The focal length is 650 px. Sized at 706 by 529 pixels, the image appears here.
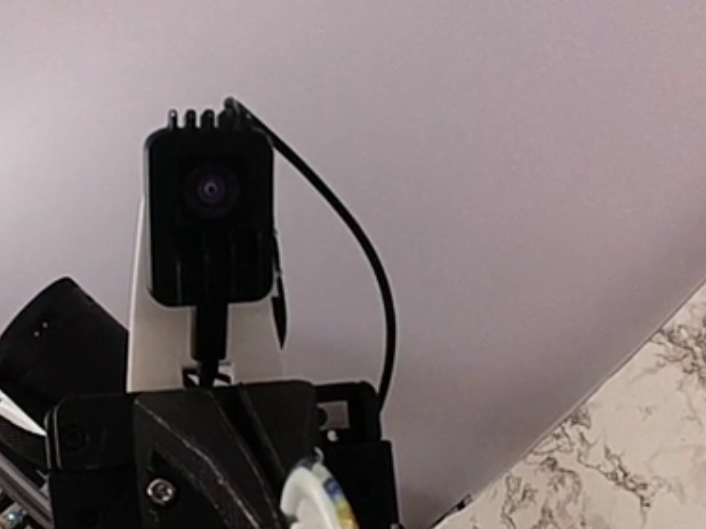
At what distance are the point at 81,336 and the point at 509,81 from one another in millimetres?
526

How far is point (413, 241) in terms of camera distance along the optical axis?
662mm

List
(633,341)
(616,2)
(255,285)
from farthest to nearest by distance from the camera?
(633,341) > (616,2) > (255,285)

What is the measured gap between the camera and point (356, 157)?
647 mm

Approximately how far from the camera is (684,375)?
0.514 m

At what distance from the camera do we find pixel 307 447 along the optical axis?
0.136 meters

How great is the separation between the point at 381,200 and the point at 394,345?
0.499 feet

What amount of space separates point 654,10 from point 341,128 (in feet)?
1.216

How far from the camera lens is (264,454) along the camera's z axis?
133 mm

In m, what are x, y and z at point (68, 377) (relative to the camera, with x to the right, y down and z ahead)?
(-0.110, 0.042, 0.232)

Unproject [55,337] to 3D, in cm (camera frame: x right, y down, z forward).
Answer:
(-11.5, 2.7, 23.2)

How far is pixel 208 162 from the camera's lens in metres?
0.173

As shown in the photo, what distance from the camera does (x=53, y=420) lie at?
161 mm

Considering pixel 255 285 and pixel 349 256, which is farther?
pixel 349 256

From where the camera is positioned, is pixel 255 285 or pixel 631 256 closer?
pixel 255 285

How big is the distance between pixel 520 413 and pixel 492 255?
0.182 meters

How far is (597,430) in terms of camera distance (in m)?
0.556

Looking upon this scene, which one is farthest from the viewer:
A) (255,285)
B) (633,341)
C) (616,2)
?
(633,341)

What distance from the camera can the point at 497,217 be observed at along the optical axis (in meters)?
0.660

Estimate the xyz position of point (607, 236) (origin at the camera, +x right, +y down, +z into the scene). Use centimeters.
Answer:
(27.4, -3.3, 66.6)

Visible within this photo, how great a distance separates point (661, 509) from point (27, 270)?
659mm

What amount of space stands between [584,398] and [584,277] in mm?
134
